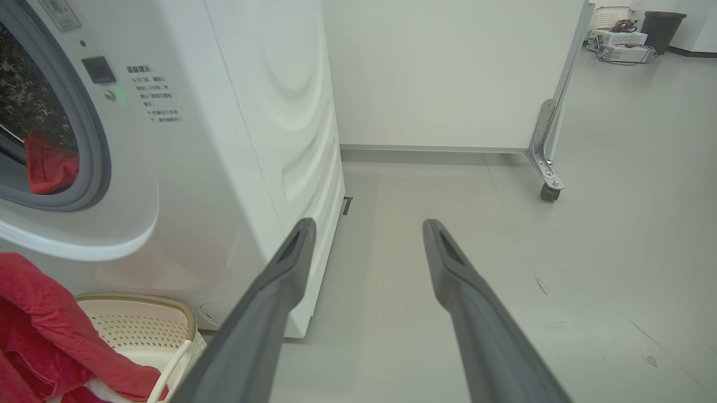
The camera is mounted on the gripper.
Query: What's the depth to the spot at pixel <195, 261> in cm?
Result: 37.3 centimeters
Query: what is distance of the spot at pixel <498, 176> to the camera
Give it in cm.
Result: 92.0 centimeters
Query: Calculate the distance from the spot at pixel <571, 25> to the spot at pixel <125, 27>. Give it in cm.
Result: 92.3 centimeters
Query: the camera and the spot at pixel <577, 348> less than 100 centimeters apart? Answer yes or no.
Result: Yes
Query: What's the range from the camera to the spot at pixel <571, 25> in cm?
Result: 65.9 centimeters
Query: Distance of the spot at pixel <437, 323> relative to the spot at pixel <195, 261> in cm?
Result: 45.1 centimeters
Query: Distance, the spot at pixel <498, 176> to the spot at pixel <577, 348> in cm?
Result: 58.6 centimeters
